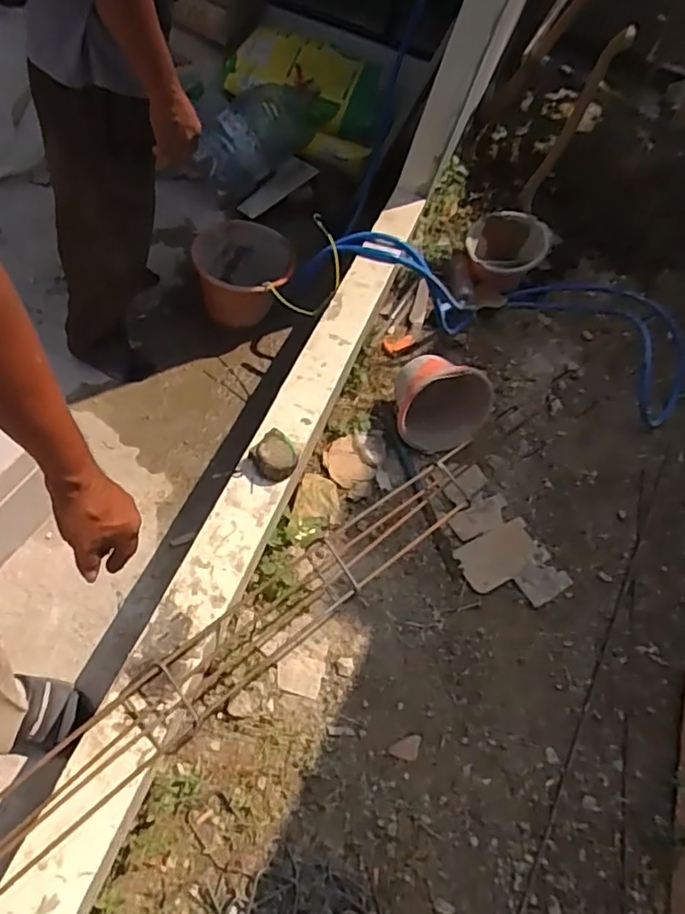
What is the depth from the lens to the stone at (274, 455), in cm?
105.6
